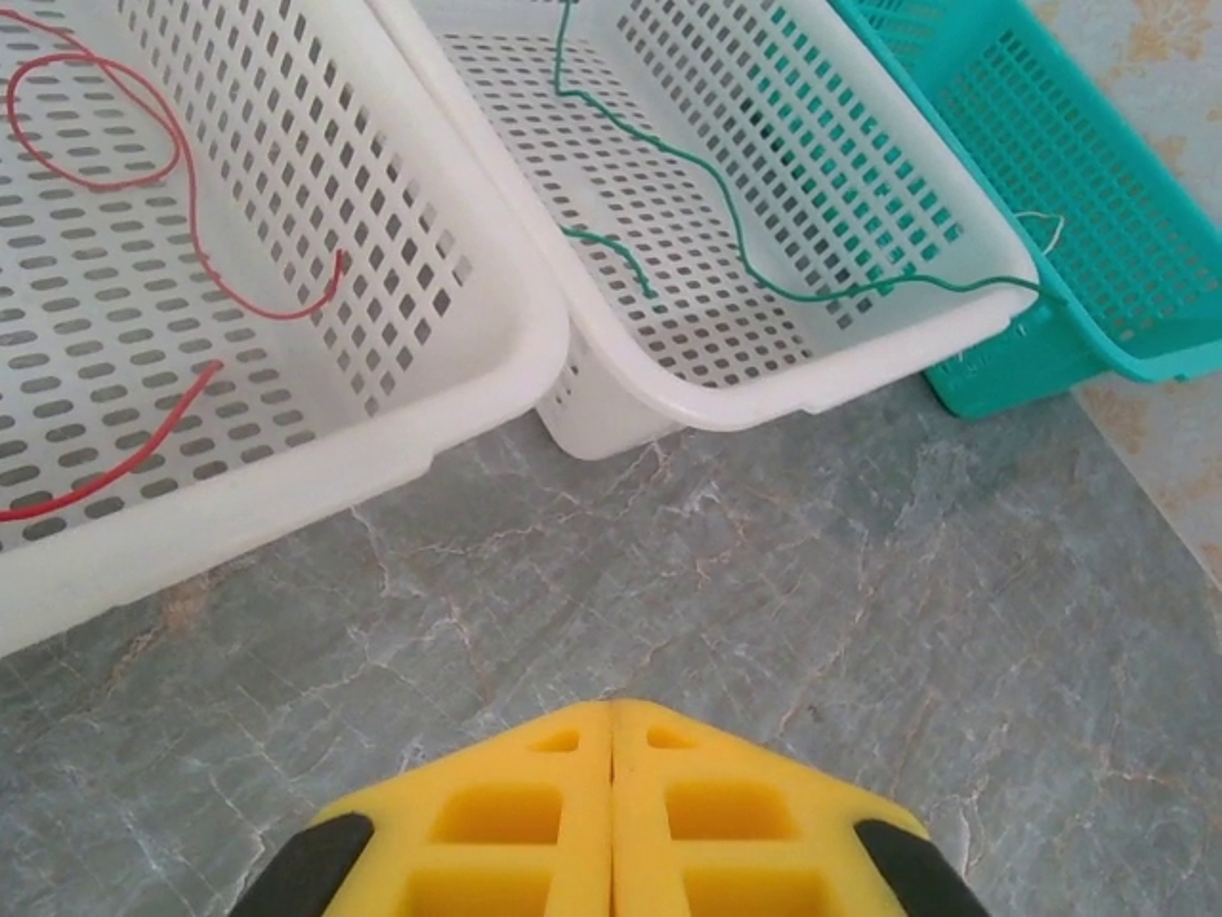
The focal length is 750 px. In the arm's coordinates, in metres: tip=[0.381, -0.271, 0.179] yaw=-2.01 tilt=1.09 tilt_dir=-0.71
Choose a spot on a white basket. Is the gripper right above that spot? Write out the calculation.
White basket: pixel (325, 148)
Where the gripper would land: (366, 853)
Offset right in the picture ≈ -0.060 m
Offset up in the picture ≈ 0.201 m
Picture right, in the arm's axes = (cos(yaw), sin(yaw)) = (cos(-2.01), sin(-2.01)) = (-0.425, -0.905)
Picture up, in the arm's axes = (-sin(yaw), cos(yaw)) = (0.905, -0.425)
Move = offset right * picture right + offset up * picture up = -0.060 * (-0.425, -0.905) + 0.201 * (0.905, -0.425) = (0.207, -0.031) m
Target = tip + move = (0.381, -0.271) + (0.207, -0.031) = (0.588, -0.302) m
Distance to move = sqrt(0.207^2 + (-0.031)^2) = 0.209 m
Lined up (within 0.02 m)? 0.209 >= 0.02, so no
